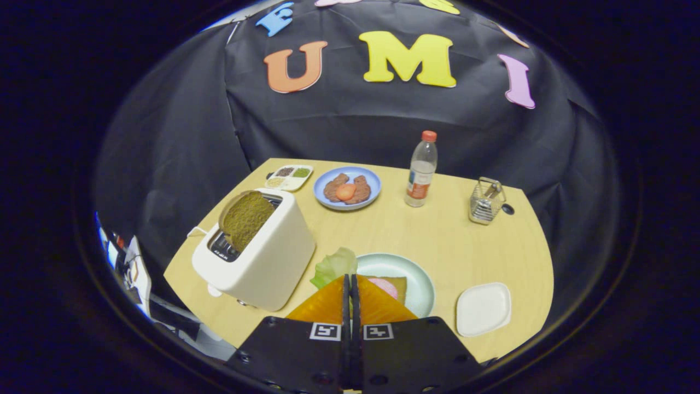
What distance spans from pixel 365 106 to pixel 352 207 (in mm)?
491

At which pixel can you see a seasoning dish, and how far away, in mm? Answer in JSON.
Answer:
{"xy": [289, 177], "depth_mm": 610}

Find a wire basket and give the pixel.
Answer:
(485,201)

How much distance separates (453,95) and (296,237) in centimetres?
75.0

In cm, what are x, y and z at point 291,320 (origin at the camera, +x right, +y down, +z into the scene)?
(-3.1, 6.7, 6.0)

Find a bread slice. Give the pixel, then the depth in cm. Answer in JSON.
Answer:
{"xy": [246, 219], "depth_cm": 20.9}

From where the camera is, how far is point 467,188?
21.12 inches

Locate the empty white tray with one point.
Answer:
(484, 308)

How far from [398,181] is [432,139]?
0.262 meters

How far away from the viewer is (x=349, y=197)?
0.501 meters

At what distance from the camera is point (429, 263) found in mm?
333

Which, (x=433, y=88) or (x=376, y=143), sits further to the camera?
(x=376, y=143)

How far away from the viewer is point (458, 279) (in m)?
0.287

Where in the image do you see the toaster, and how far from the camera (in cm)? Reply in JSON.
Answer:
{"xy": [257, 254], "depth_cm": 18.7}

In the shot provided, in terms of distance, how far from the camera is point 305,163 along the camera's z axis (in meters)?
0.732

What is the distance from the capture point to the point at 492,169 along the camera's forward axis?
637 millimetres

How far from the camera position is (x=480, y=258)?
0.320 m

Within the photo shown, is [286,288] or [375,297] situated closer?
[375,297]

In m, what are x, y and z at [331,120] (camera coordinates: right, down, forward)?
(-0.104, -0.401, 0.697)

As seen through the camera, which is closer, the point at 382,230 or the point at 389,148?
the point at 382,230

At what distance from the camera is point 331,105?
64.5 cm

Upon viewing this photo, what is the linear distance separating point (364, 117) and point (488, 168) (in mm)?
631

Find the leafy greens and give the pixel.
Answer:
(334, 265)
